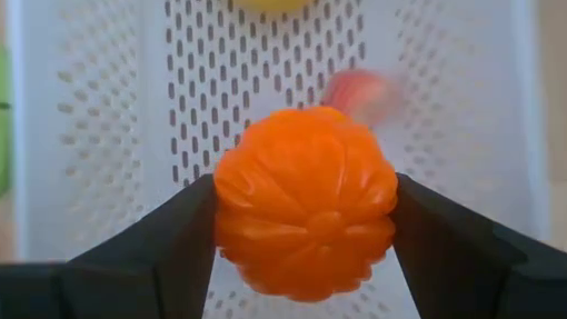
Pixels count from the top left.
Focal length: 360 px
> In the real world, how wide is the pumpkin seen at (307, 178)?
About 45 mm
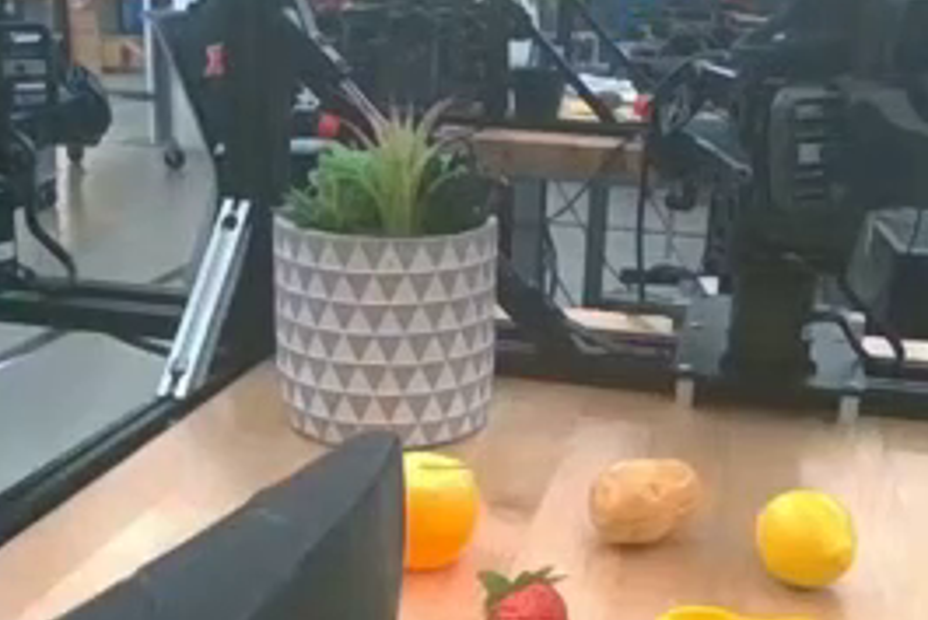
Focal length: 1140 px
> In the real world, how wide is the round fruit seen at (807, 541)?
About 42 mm
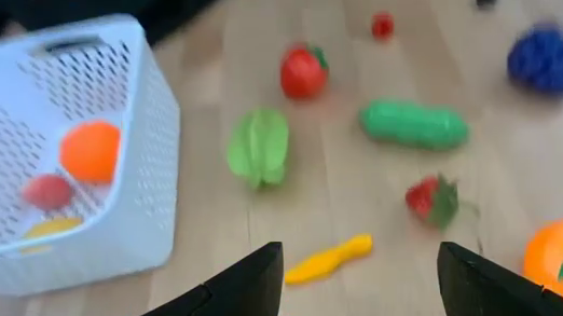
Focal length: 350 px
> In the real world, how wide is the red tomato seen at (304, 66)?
About 41 mm
